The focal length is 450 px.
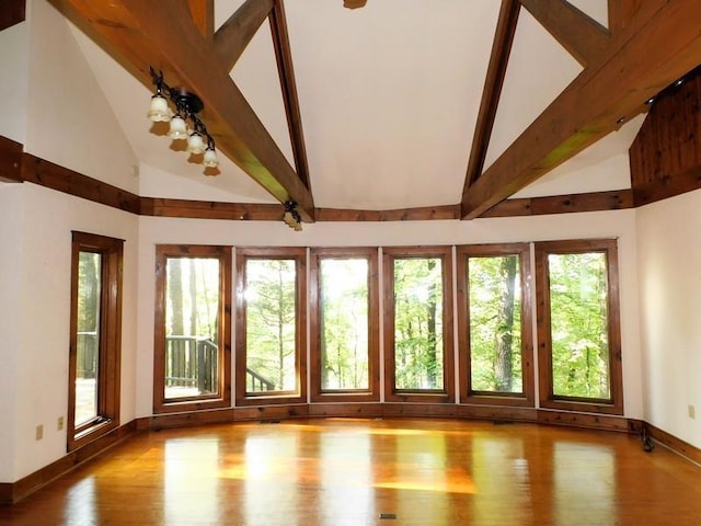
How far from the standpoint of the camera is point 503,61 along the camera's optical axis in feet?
13.0

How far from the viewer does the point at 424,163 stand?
17.1ft

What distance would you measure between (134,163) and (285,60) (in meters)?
2.36

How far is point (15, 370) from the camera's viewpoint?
11.4ft

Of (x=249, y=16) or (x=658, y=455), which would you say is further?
(x=658, y=455)

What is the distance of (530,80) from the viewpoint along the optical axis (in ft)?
13.4

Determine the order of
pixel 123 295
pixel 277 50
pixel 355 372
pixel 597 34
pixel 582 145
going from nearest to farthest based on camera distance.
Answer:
pixel 597 34 → pixel 582 145 → pixel 277 50 → pixel 123 295 → pixel 355 372

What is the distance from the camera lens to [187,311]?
18.0 feet

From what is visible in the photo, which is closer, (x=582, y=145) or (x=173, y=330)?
(x=582, y=145)

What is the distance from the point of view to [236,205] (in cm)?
566

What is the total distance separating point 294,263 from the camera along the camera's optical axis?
5887 mm

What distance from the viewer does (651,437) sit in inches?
187

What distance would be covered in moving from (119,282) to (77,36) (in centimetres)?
241

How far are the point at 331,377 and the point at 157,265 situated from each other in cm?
260

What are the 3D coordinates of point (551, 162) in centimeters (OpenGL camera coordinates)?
(149, 74, -330)

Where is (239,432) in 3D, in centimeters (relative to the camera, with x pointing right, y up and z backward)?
(-127, -193, -508)

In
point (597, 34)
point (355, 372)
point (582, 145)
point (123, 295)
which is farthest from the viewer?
point (355, 372)

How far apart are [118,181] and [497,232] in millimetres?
4484

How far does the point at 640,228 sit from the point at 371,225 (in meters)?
3.11

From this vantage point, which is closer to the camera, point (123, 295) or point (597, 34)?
point (597, 34)

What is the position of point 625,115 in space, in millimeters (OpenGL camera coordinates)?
(1526, 816, -2471)

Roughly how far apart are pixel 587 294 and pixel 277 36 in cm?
439

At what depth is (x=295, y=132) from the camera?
459cm
